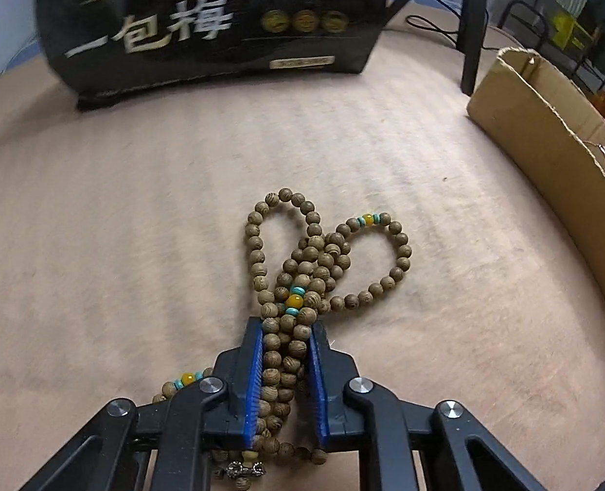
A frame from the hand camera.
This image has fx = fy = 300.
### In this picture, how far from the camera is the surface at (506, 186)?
Approximately 173 mm.

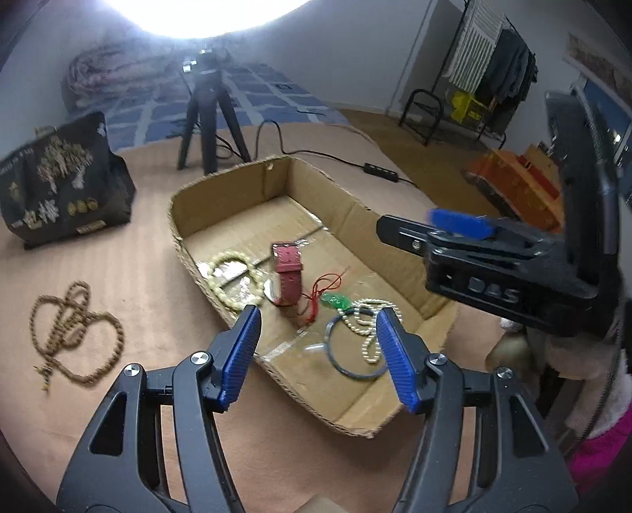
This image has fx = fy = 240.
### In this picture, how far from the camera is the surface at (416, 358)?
Approximately 79 mm.

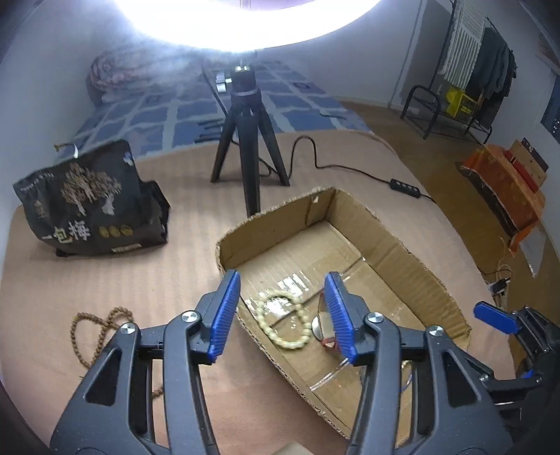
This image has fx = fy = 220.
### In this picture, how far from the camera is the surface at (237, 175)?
Approximately 349 mm.

